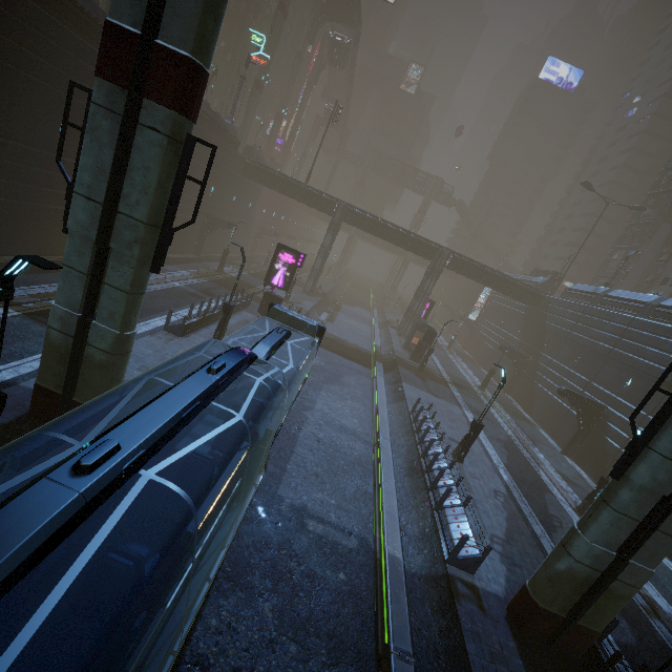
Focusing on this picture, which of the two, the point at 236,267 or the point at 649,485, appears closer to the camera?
the point at 649,485

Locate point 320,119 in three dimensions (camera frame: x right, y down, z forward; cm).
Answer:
(-338, -4816, 7462)

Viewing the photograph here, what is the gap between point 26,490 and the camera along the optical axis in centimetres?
290

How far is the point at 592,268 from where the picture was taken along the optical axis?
66.9 metres

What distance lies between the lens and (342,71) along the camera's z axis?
203 feet

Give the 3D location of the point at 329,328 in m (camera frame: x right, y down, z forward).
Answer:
(-0.76, -0.87, 37.19)

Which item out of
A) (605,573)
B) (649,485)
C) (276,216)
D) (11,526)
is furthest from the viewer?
(276,216)

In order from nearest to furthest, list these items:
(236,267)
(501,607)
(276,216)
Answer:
(501,607) < (236,267) < (276,216)

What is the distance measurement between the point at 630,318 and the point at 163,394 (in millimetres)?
34124

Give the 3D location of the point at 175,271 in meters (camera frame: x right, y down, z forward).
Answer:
(-13.81, -5.57, 28.98)

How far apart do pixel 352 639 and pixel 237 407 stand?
23.8ft

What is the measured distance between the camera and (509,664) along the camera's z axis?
888 centimetres

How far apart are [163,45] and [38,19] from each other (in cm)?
1531

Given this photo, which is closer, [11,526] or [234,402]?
[11,526]

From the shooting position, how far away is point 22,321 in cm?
1370

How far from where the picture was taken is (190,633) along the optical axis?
299 inches

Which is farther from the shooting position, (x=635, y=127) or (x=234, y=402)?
(x=635, y=127)

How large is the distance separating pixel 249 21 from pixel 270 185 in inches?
1003

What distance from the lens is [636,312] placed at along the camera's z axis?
27234 mm

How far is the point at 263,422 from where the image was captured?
9.59 meters

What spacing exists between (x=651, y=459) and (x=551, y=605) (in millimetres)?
5004

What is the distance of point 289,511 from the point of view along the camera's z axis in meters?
11.9

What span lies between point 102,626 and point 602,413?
104ft
